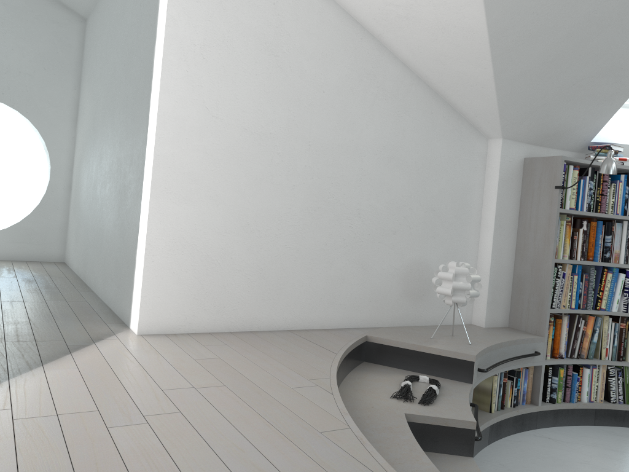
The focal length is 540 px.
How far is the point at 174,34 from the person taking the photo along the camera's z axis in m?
3.02

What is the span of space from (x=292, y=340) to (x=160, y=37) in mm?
1882

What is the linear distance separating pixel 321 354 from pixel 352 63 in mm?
1906

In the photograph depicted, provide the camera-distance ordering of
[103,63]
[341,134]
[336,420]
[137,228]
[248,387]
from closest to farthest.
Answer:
[336,420] → [248,387] → [137,228] → [341,134] → [103,63]

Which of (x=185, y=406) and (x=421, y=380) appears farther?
(x=421, y=380)

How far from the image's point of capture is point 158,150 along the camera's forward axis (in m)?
3.00

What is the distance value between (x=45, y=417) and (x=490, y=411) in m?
3.01

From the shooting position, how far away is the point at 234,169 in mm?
3239

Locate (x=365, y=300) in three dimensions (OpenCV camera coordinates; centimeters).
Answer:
(35, 56, 378)

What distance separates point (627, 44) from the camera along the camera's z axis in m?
3.52

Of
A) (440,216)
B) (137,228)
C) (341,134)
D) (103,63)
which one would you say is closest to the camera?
(137,228)

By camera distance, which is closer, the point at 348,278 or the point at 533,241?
the point at 348,278

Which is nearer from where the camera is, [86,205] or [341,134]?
[341,134]

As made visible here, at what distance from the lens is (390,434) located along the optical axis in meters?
2.37

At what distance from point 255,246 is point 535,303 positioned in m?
2.26

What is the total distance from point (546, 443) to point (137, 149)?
134 inches

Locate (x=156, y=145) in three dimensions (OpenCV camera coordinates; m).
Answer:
(-0.87, -0.41, 3.00)

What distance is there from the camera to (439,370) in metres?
3.34

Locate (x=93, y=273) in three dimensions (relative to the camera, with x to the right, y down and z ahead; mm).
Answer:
(-1757, 425, 4321)

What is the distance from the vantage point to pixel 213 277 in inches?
126

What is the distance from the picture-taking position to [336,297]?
3.66m

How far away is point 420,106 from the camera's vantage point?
155 inches

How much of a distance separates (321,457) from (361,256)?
2144 mm
